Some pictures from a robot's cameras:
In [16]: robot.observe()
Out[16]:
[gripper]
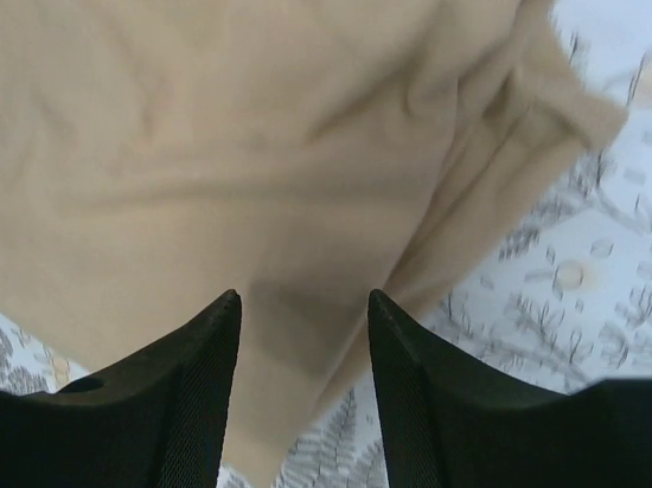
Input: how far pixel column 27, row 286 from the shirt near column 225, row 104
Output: 124 millimeters
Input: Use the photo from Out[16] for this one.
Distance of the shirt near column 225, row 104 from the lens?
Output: 164 millimeters
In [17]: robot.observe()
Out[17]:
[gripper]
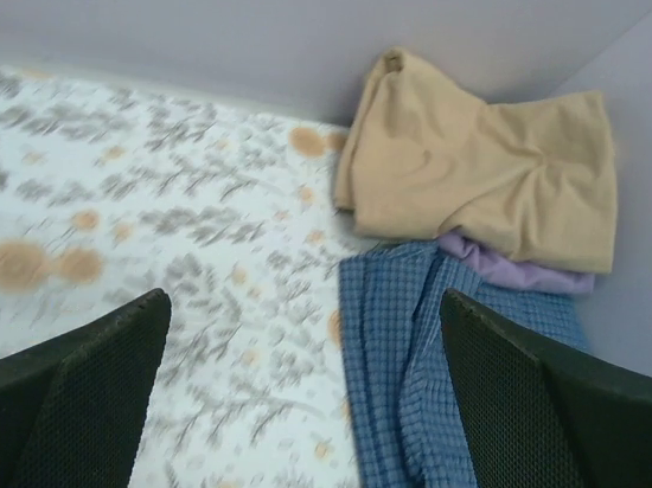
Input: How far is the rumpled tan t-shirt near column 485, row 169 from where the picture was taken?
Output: 497 millimeters
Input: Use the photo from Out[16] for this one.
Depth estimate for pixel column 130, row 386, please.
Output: 72 millimeters
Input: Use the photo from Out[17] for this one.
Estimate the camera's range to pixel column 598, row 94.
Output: 512 millimeters
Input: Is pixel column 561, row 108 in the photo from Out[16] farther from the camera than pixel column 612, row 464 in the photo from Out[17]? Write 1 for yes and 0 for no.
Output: 1
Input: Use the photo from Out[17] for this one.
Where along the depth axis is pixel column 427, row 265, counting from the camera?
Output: 440 millimeters
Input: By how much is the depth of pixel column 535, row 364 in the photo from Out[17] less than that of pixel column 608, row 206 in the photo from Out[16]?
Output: 74 millimeters
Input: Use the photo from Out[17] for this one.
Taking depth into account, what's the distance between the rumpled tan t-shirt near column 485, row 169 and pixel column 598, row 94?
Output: 154 millimeters
